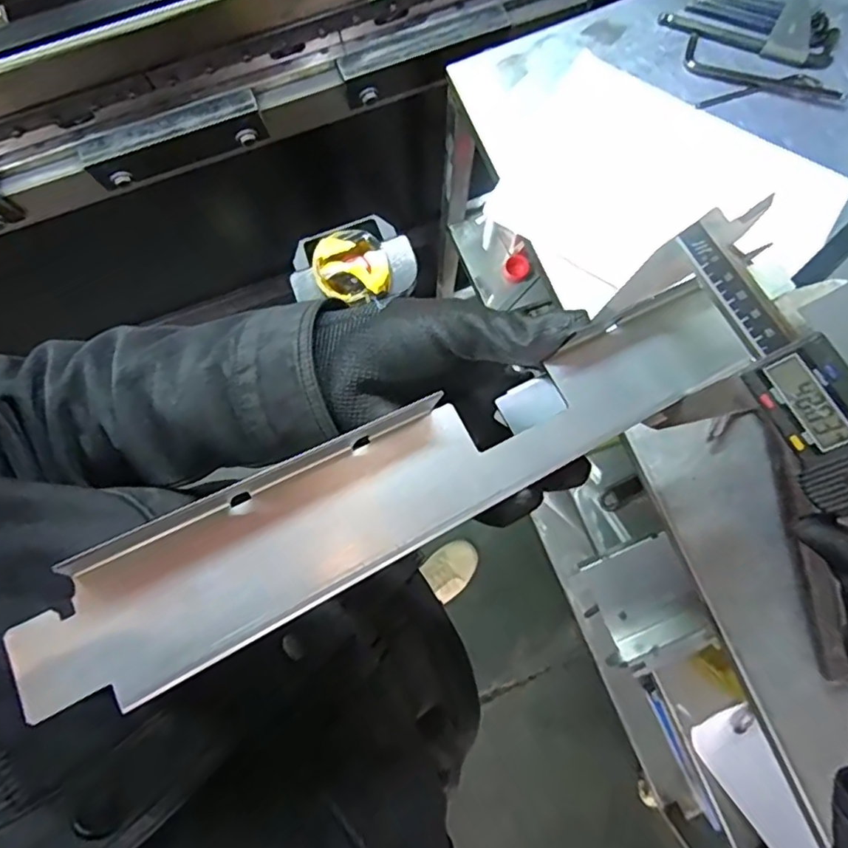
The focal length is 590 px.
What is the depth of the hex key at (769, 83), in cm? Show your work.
Edge pixels: (685, 48), (840, 103)
Real size: about 16.9 cm
Apparent size = sqrt((840 - 685)^2 + (103 - 48)^2) = 164 px
Depth = focal length * real size / apparent size = 590 * 16.9 / 164 = 60.8 cm
